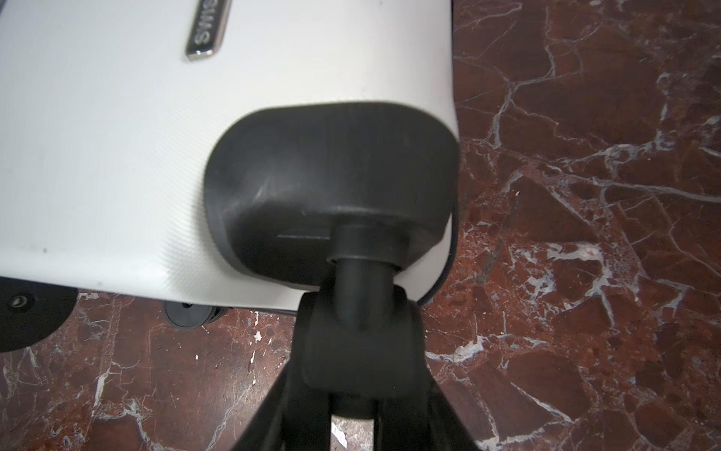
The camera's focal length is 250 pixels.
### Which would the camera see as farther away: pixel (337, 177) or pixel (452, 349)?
pixel (452, 349)

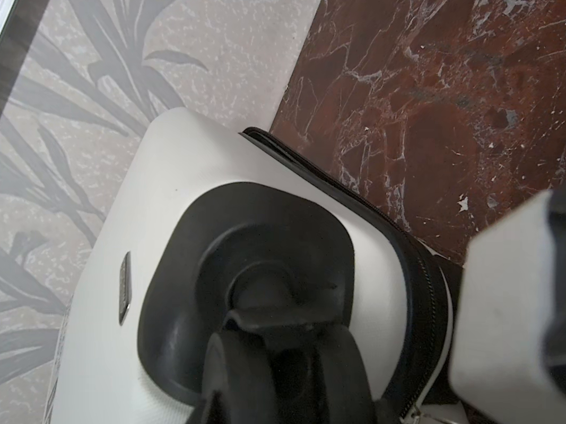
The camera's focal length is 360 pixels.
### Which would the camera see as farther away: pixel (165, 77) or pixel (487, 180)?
pixel (165, 77)

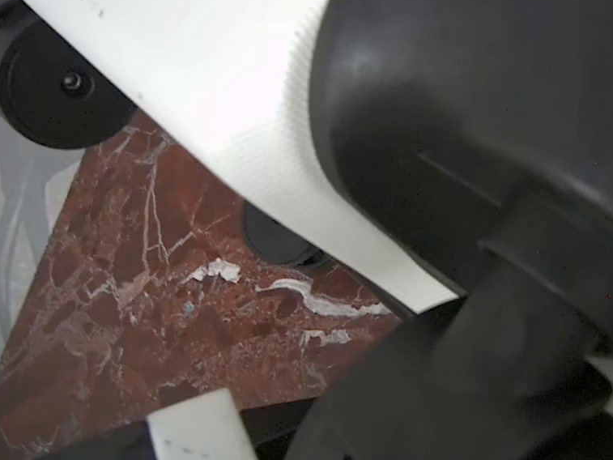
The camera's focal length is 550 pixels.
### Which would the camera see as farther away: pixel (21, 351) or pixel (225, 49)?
pixel (21, 351)

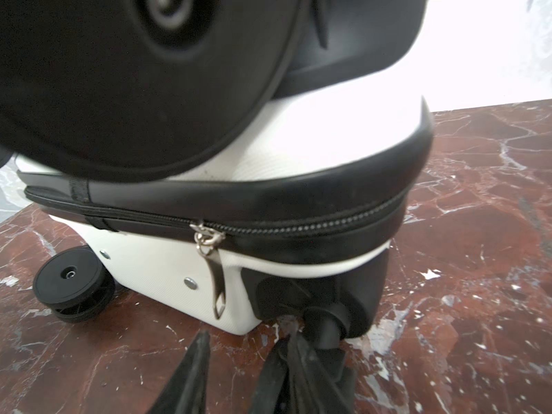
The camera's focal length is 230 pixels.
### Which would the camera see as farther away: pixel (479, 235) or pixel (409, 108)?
pixel (479, 235)

